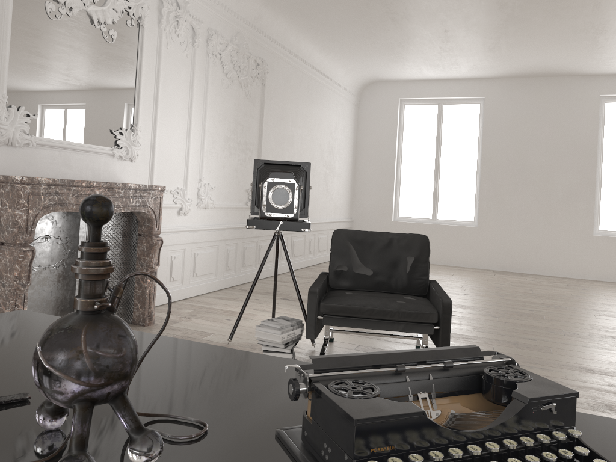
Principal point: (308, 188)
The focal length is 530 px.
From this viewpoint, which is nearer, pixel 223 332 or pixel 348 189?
pixel 223 332

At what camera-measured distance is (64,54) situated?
4.26 metres

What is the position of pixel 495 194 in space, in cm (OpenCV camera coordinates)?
(373, 12, 1055)

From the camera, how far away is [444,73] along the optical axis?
10504 millimetres

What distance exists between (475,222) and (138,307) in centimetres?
785

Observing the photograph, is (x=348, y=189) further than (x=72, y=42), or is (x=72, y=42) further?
(x=348, y=189)

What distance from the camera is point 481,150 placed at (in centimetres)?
1083

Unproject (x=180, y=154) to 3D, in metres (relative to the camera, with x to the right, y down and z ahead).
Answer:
(-1.38, -0.37, 5.76)

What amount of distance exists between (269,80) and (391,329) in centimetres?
492

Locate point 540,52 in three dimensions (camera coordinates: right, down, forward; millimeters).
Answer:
(3809, -2235, 8711)

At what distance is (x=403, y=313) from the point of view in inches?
139

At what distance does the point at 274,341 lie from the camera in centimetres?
348

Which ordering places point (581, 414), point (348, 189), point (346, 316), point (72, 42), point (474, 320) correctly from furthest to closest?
point (348, 189) > point (474, 320) > point (72, 42) > point (346, 316) > point (581, 414)

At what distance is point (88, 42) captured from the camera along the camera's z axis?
4489mm

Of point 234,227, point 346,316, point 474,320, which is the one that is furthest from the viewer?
point 234,227

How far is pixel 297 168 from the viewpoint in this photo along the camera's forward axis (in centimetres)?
469

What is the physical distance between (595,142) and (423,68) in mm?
3472

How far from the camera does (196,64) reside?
595 centimetres

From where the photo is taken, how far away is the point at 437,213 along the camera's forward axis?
11119 mm

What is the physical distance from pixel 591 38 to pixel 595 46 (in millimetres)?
434

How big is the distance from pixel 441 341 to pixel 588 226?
25.4 feet

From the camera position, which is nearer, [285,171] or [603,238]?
[285,171]

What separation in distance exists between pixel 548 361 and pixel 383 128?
767cm
